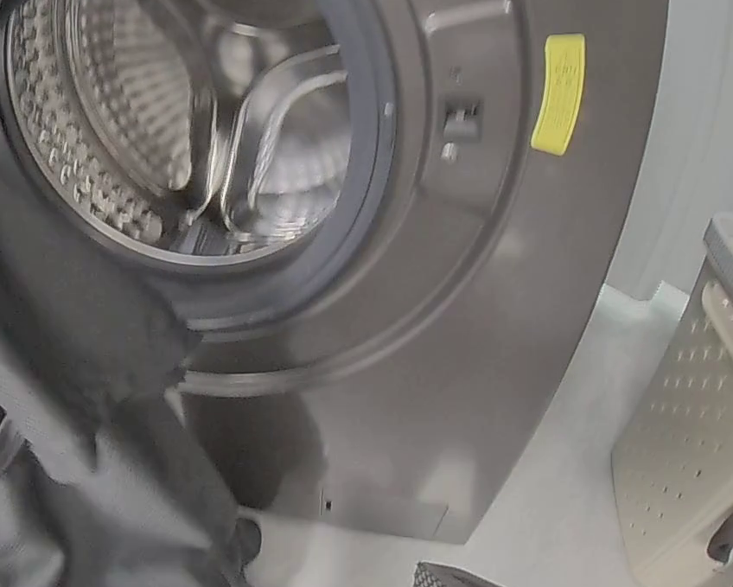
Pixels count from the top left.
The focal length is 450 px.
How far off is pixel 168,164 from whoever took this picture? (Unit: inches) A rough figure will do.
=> 23in
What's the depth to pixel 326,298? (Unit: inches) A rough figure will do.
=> 12in
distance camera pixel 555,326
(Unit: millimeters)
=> 301mm
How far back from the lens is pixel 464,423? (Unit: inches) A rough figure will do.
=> 14in
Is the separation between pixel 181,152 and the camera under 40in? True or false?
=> true
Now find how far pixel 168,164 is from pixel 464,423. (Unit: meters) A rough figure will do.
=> 0.49m
